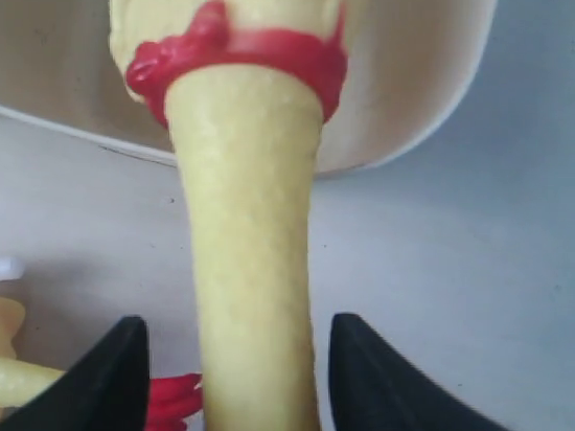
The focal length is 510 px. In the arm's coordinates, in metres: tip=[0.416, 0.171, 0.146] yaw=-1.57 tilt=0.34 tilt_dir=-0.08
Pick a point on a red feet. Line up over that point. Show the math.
Red feet: pixel (176, 399)
Going straight down, the gripper lands at: (236, 351)
Offset right in the image ~ -0.019 m
Offset up in the image ~ -0.038 m
Image right, in the arm's axes = (cos(yaw), sin(yaw)) = (cos(-1.57), sin(-1.57)) = (0.001, -1.000)
Image up, in the arm's axes = (-sin(yaw), cos(yaw)) = (1.000, 0.001)
Move = offset right * image right + offset up * image up = -0.019 * (0.001, -1.000) + (-0.038) * (1.000, 0.001) = (-0.038, 0.019) m
Target = tip + move = (0.416, 0.171) + (-0.038, 0.019) = (0.378, 0.190) m
Distance to move = sqrt((-0.038)**2 + 0.019**2) = 0.042 m
Lined up before the move (within 0.02 m)? 0.042 >= 0.02, so no
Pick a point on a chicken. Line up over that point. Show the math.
Chicken: pixel (238, 68)
Going straight down, the gripper lands at: (236, 351)
Offset right in the image ~ -0.001 m
Offset up in the image ~ 0.067 m
Image right, in the arm's axes = (cos(yaw), sin(yaw)) = (cos(-1.57), sin(-1.57)) = (0.001, -1.000)
Image up, in the arm's axes = (-sin(yaw), cos(yaw)) = (1.000, 0.001)
Move = offset right * image right + offset up * image up = -0.001 * (0.001, -1.000) + 0.067 * (1.000, 0.001) = (0.067, 0.001) m
Target = tip + move = (0.416, 0.171) + (0.067, 0.001) = (0.483, 0.172) m
Distance to move = sqrt(0.067**2 + 0.001**2) = 0.067 m
Lined up before the move (within 0.02 m)? 0.067 >= 0.02, so no
